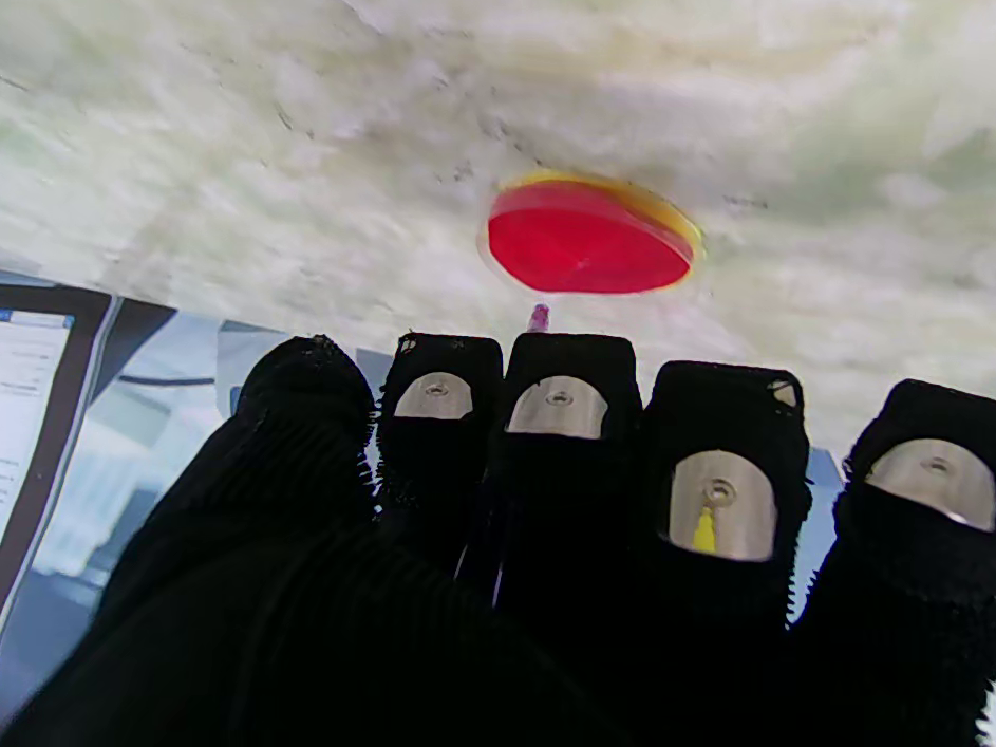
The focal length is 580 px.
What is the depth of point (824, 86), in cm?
13.6
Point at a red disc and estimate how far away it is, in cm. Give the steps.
Location: (576, 243)
Endpoints: (488, 235), (682, 239)
Span in pixels = sqrt((682 - 488)^2 + (239 - 235)^2) = 194 px
Real span: about 7.5 cm
Distance from the camera = focal length * real span / span in pixels = 580 * 7.5 / 194 = 22.4 cm
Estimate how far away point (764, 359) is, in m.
0.292
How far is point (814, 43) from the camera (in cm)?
12.6
